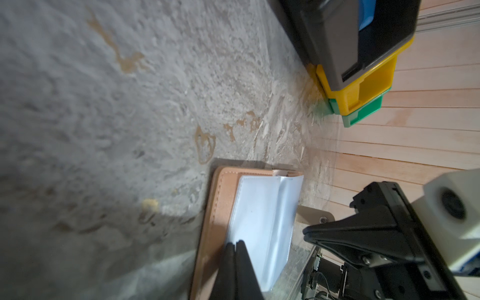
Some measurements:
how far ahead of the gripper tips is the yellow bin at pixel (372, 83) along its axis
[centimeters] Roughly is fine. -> Roughly 20 cm.
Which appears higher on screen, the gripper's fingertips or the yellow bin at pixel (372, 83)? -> In the camera image, the yellow bin at pixel (372, 83) appears higher than the gripper's fingertips.
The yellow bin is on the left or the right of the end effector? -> Right, I think.
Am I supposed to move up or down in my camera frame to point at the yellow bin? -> Head up to aim at the yellow bin.
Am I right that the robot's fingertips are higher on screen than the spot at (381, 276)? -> Yes.
